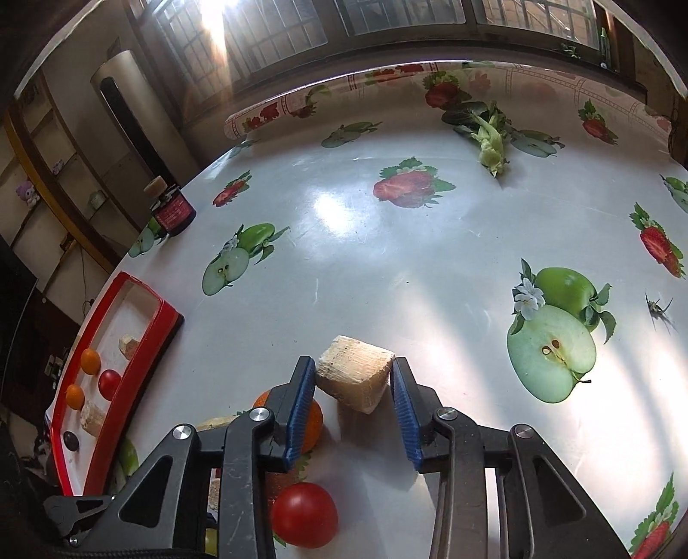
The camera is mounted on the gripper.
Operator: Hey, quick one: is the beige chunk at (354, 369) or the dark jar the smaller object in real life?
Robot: the beige chunk
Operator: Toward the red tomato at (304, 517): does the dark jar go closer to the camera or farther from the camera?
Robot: closer
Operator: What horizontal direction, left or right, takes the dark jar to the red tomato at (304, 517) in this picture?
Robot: right
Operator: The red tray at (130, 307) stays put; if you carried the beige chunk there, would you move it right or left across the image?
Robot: left
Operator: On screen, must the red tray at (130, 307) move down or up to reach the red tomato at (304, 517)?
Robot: down
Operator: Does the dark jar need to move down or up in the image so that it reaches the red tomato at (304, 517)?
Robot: down
